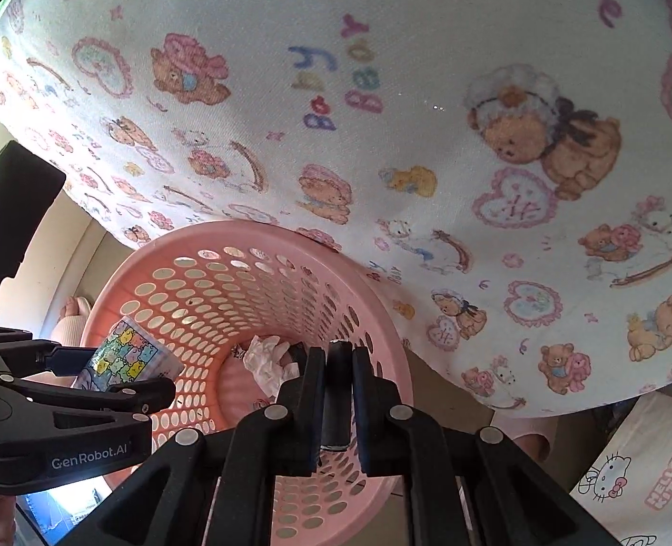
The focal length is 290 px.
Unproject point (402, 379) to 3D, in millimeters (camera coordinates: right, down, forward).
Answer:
(39, 63, 162)

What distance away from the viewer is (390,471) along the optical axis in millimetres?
60

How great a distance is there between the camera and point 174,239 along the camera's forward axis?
0.624 feet

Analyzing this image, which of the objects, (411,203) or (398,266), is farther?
(398,266)

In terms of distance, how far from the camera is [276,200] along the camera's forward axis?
0.472 ft

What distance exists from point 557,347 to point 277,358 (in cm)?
32.2

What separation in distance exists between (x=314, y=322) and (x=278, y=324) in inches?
3.17

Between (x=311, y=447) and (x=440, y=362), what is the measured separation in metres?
0.149

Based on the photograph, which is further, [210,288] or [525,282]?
[210,288]

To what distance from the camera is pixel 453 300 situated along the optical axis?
0.162m

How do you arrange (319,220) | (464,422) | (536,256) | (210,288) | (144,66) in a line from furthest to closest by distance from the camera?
(464,422), (210,288), (319,220), (536,256), (144,66)

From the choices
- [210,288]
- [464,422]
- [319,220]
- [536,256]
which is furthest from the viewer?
[464,422]

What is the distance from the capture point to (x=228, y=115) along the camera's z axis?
0.274ft

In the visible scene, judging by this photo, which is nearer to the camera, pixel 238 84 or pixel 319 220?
pixel 238 84

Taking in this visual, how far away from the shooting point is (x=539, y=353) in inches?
4.93

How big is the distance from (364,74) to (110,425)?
0.132m

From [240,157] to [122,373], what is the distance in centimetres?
13.7

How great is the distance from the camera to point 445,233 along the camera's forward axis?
10.6 centimetres

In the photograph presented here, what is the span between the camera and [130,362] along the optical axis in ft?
0.442

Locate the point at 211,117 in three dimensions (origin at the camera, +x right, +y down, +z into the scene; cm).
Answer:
(-4.4, -5.5, 8.6)

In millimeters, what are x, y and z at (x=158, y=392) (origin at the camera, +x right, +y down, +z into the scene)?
(-99, 66, 131)

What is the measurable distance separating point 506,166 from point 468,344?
0.439 ft

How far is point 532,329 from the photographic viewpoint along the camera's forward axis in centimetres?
12.7
